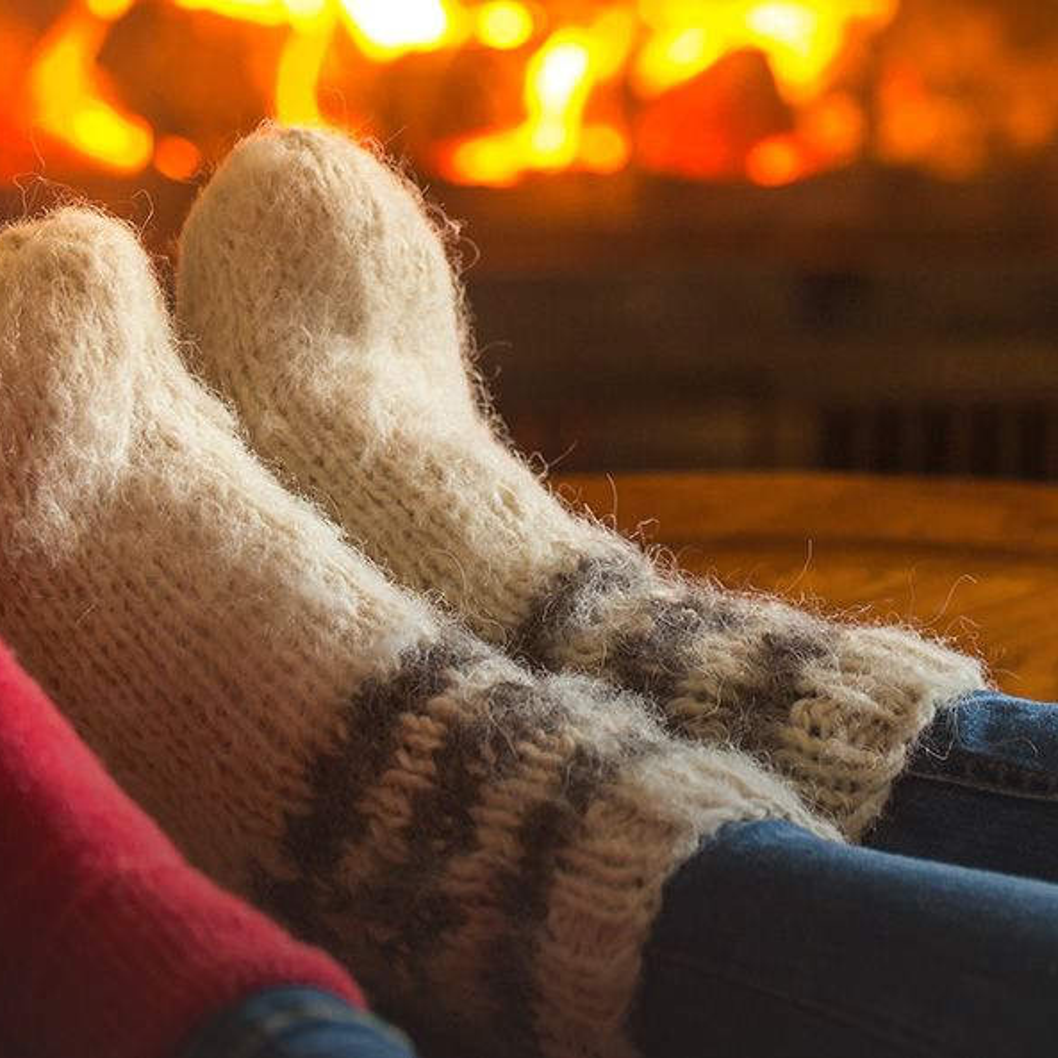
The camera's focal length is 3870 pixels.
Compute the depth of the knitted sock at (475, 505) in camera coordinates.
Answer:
The camera is 1.099 metres from the knitted sock at (475, 505).
